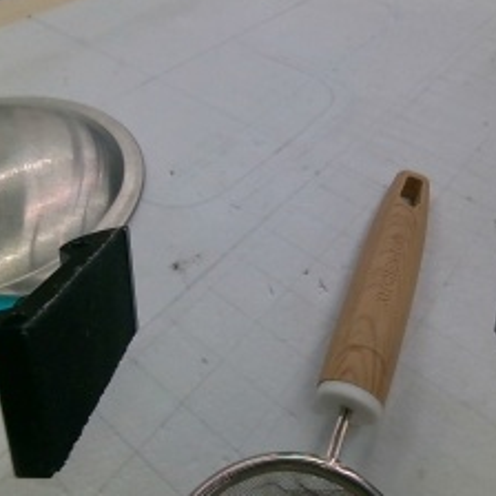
> What distance separates the wooden handle from the camera? Report lengths in centimetres. Tell me briefly.
The estimated depth of the wooden handle from the camera is 16.8 cm.
> is the wooden handle thinner than 4 cm across
Yes.
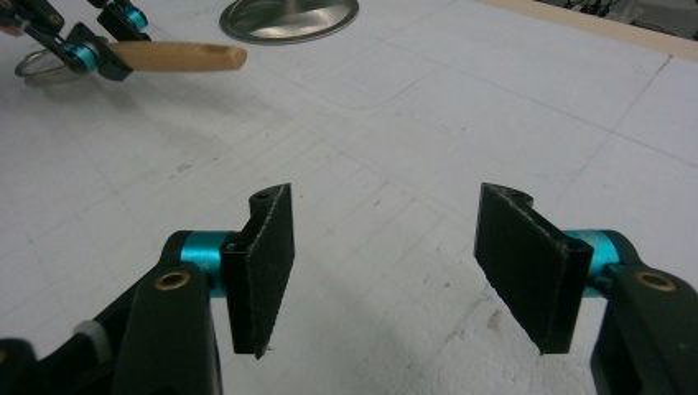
> What distance separates the handle from the camera? Report lengths in centimetres. Tell me briefly.
The estimated depth of the handle from the camera is 23.5 cm.
> is the handle thinner than 3.9 cm across
Yes.
